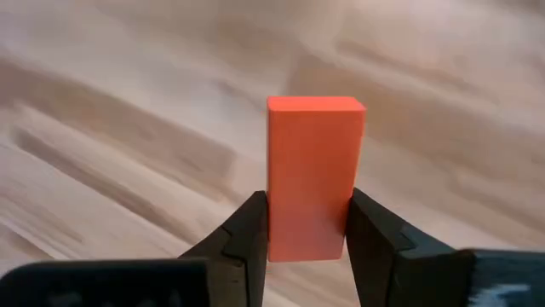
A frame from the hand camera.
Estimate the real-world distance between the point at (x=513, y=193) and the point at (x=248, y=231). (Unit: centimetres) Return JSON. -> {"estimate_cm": 17.0}
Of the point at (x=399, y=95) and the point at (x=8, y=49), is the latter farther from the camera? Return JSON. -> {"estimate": true}
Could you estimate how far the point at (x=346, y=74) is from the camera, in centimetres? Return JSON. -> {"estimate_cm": 18.2}
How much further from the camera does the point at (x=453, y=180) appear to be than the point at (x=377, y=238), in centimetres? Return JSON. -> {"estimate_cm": 10.1}
